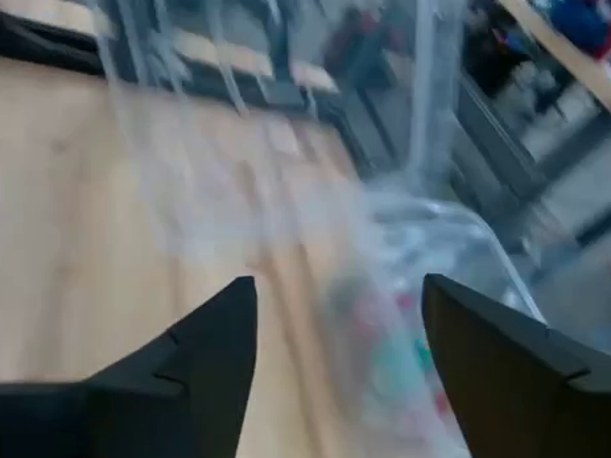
Q: Find which of the surface at (209, 339) and the surface at (440, 310) lies farther from the camera.
A. the surface at (209, 339) B. the surface at (440, 310)
A: B.
Q: Distance of the surface at (353, 342) from the lens?
A. 0.46 metres B. 0.22 metres C. 0.32 metres
A: A.
Q: How far is the surface at (108, 238) away from the surface at (353, 342)?
A. 0.52 metres B. 0.28 metres C. 0.15 metres D. 0.96 metres
A: B.
Q: The surface at (3, 265) closer than the surface at (533, 24)?
A. No B. Yes
A: B.
Q: how far apart the surface at (209, 339) and the surface at (440, 310)
A. 0.05 metres B. 0.08 metres C. 0.02 metres D. 0.04 metres
A: A.
Q: How far into the scene is the surface at (74, 304), counting from the camera?
A. 0.40 metres B. 0.21 metres C. 0.76 metres
A: A.
Q: Please verify whether the lens is less than 0.2 metres from the surface at (108, 238).
A. No B. Yes
A: A.
